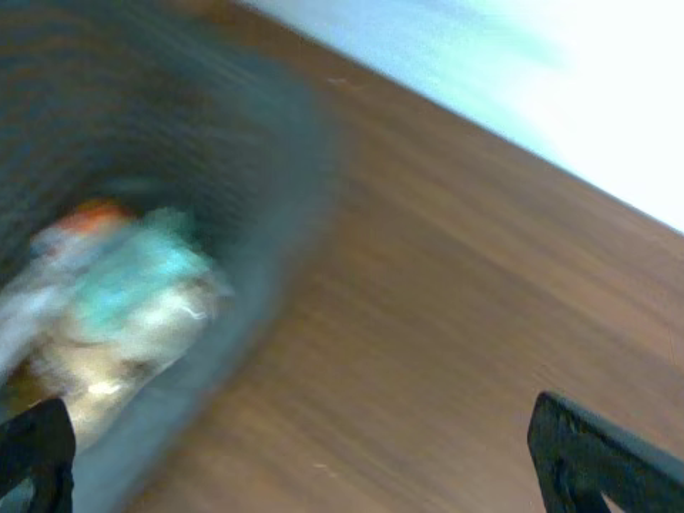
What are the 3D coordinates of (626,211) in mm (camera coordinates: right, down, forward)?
(329, -52, 560)

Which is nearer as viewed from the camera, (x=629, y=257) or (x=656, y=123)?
(x=656, y=123)

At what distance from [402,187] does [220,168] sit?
8.64 inches

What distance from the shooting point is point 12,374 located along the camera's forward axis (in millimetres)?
416

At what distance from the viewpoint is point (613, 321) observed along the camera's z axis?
1.690 feet

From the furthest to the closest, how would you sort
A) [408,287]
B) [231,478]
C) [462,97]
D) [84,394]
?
[462,97], [408,287], [231,478], [84,394]

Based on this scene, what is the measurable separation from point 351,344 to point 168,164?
0.989 feet

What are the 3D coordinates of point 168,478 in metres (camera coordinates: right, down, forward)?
(-0.168, 0.215, 0.433)

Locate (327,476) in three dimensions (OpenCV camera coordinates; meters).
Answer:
(-0.015, 0.213, 0.445)

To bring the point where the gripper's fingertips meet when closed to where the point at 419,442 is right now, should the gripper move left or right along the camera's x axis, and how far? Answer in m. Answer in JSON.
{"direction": "right", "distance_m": 0.084}

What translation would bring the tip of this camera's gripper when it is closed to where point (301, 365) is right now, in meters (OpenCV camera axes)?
(-0.035, 0.079, 0.384)

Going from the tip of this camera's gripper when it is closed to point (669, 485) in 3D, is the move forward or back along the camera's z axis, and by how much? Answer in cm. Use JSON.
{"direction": "back", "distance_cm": 2.8}

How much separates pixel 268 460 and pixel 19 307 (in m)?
0.278

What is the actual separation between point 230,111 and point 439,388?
1.353ft

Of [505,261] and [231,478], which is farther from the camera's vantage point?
[505,261]

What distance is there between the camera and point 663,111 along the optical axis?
17.75 inches

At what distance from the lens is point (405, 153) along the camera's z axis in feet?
1.881

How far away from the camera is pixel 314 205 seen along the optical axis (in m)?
0.543

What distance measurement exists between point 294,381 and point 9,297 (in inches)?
11.38

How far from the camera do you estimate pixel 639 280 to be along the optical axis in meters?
0.532

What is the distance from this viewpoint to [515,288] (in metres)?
0.522

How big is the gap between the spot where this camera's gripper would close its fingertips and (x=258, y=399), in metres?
0.394

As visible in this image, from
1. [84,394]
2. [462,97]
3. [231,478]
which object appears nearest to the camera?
[84,394]

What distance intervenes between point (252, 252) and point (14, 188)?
0.243 m

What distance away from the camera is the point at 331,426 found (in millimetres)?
461

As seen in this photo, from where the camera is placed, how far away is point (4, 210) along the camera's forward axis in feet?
1.374

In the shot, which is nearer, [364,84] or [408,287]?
[408,287]
